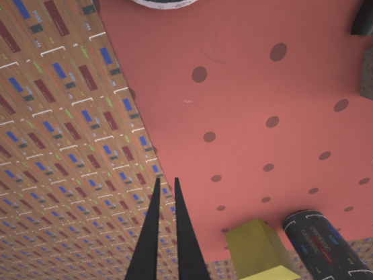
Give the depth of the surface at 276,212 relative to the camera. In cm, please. 23.2
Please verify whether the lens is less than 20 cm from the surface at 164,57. Yes
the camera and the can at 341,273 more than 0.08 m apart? Yes
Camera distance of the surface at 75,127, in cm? 100.8
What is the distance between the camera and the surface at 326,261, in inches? 7.3
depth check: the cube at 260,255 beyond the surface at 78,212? No
